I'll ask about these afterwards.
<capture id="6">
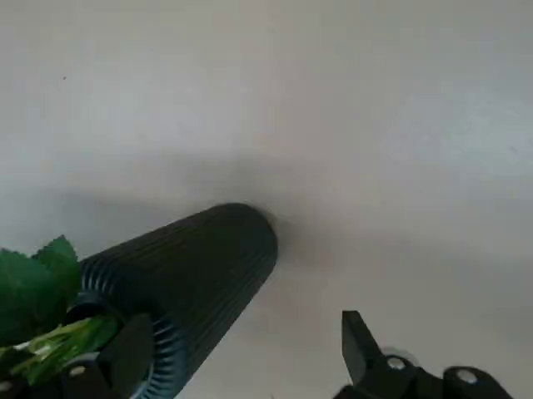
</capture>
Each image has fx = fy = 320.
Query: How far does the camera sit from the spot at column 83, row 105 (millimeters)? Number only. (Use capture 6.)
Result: 378
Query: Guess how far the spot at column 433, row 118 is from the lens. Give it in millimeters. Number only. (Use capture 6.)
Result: 290
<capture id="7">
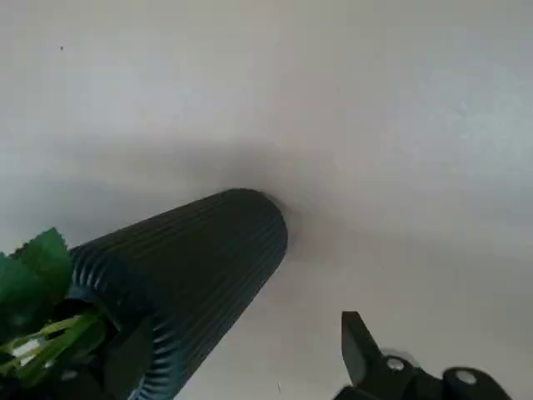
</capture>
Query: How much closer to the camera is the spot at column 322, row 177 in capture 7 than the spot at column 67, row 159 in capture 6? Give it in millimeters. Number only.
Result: 88
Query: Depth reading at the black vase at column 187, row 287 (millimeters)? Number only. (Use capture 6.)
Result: 190
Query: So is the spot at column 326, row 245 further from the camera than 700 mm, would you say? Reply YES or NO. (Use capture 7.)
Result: NO
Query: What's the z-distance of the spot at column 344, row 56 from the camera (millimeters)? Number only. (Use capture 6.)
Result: 300
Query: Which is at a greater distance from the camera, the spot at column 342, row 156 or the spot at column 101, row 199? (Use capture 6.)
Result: spot at column 101, row 199
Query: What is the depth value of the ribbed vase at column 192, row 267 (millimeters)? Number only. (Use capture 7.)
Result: 175
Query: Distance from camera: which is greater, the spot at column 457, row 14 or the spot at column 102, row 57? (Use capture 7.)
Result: spot at column 102, row 57
